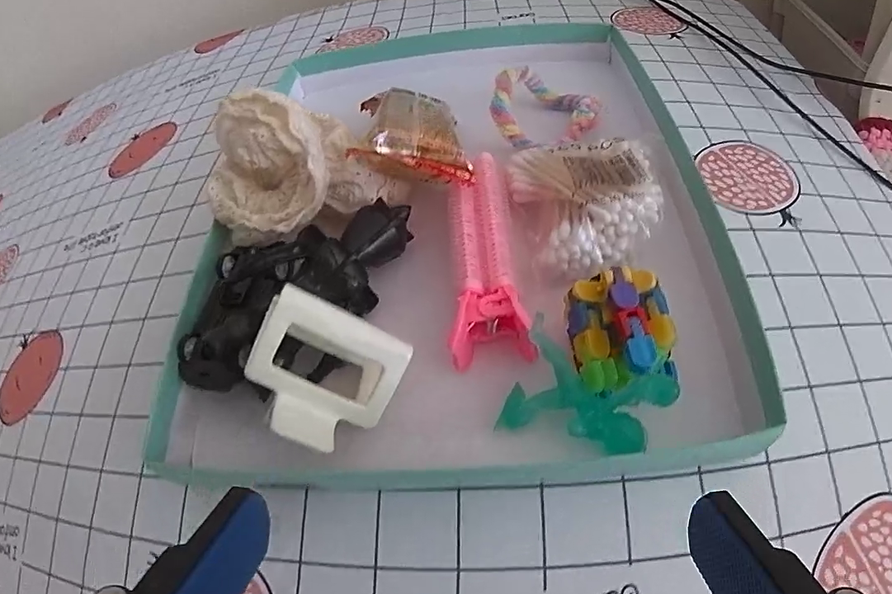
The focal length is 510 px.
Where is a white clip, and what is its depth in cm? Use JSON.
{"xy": [307, 411], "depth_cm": 16.3}
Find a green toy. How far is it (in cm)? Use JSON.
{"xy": [600, 418], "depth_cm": 16.4}
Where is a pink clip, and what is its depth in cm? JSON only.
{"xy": [490, 310], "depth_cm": 18.0}
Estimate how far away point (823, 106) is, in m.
0.27
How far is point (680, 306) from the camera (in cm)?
19.9
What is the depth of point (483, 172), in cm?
21.8
